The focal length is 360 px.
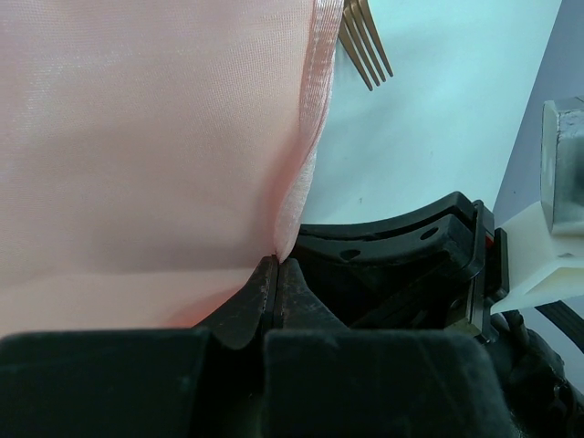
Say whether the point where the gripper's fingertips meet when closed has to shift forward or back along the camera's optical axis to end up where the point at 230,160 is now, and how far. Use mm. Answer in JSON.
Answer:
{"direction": "forward", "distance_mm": 29}

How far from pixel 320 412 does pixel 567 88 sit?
0.515 m

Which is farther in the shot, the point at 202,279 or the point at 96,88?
the point at 202,279

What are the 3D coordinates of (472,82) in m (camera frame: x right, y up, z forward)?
(0.154, 0.123, 0.307)

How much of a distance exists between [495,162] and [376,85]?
12.14 inches

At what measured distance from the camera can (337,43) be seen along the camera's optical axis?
0.190 meters

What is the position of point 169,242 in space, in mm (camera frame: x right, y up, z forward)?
(-63, -9, 180)

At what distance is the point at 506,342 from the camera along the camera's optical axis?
139mm

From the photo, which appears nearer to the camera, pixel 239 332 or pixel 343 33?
pixel 239 332

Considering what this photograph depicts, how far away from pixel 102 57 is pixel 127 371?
0.402 ft

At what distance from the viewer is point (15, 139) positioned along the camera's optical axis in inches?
4.55

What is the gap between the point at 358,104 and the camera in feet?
0.735

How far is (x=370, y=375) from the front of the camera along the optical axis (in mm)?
31

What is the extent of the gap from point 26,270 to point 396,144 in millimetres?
242

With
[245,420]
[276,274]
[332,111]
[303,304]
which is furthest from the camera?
[332,111]

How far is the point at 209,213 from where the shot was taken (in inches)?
7.26

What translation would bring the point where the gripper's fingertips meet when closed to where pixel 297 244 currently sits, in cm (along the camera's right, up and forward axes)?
(0.7, 0.7, 1.4)

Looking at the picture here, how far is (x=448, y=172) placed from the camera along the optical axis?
35.7 cm

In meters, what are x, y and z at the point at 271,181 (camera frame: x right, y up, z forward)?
(-0.012, 0.023, 0.193)

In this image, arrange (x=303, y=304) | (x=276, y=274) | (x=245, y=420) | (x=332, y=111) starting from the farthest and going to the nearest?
(x=332, y=111) > (x=276, y=274) > (x=303, y=304) > (x=245, y=420)

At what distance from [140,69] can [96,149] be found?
34 mm

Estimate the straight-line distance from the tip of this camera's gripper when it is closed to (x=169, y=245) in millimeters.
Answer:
66

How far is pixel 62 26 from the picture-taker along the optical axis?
0.352ft

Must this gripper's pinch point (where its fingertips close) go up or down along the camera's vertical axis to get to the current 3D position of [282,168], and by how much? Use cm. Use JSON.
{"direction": "up", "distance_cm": 4.6}

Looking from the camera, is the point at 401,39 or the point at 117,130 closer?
the point at 117,130

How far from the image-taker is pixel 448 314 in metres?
0.117

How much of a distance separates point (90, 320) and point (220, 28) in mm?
150
